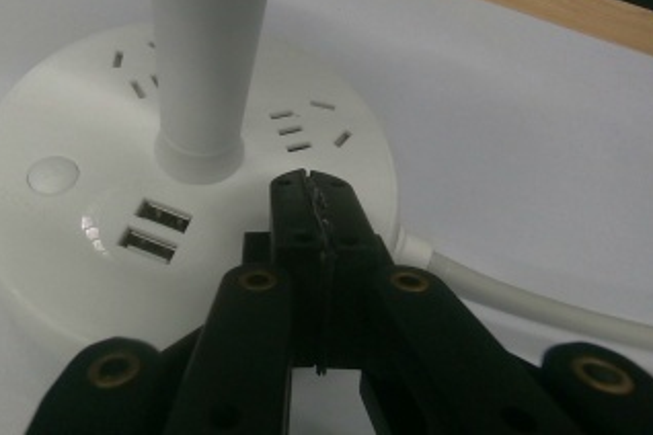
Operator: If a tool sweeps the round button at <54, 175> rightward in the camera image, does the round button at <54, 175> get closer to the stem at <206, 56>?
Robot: yes
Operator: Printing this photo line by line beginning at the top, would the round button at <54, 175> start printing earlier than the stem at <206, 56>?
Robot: no
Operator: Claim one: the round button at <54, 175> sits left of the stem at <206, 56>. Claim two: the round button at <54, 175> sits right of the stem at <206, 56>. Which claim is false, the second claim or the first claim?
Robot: the second claim
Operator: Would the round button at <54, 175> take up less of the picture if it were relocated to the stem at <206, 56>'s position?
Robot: no
